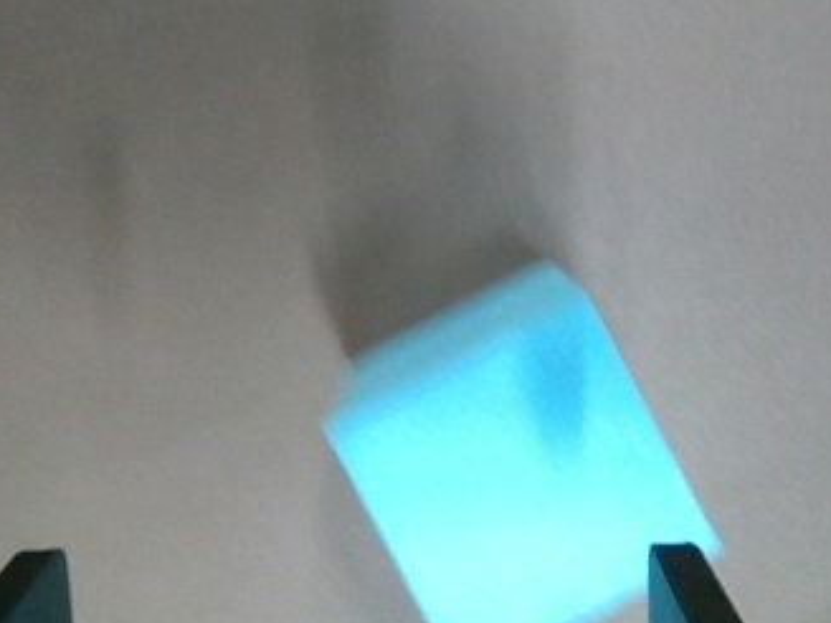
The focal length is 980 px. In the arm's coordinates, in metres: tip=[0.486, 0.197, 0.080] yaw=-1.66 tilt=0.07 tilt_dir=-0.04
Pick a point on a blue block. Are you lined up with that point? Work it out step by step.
Blue block: pixel (507, 462)
Spot straight below the gripper: (369, 510)
Gap right in the image ~ 0.027 m
Gap up in the image ~ 0.007 m
Image right, in the arm's axes = (cos(yaw), sin(yaw)) = (cos(-1.66), sin(-1.66)) = (-0.089, -0.996)
Image up, in the arm's axes = (-sin(yaw), cos(yaw)) = (0.996, -0.089)
Move = gap right * image right + gap up * image up = 0.027 * (-0.089, -0.996) + 0.007 * (0.996, -0.089) = (0.005, -0.028) m
New position = tip + move = (0.486, 0.197) + (0.005, -0.028) = (0.491, 0.169) m
Length of the move = sqrt(0.005**2 + (-0.028)**2) = 0.028 m
Lined up (within 0.02 m)? 0.028 >= 0.02, so no
